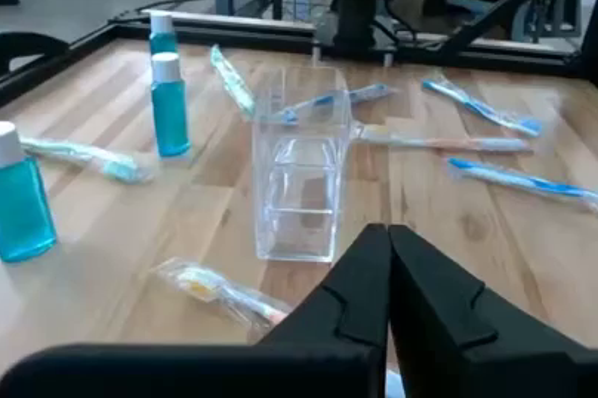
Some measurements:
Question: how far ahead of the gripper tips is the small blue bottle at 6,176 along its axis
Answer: roughly 17.3 cm

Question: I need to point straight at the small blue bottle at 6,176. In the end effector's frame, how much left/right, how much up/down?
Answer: 21.6 cm to the left; 4.6 cm down

